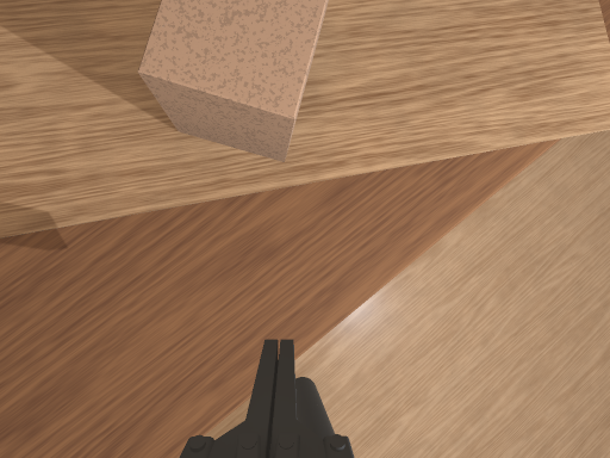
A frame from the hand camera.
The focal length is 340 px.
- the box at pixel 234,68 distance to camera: 16 centimeters
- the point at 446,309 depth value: 111 centimeters
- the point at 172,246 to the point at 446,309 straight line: 107 centimeters
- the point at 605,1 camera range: 28 centimeters
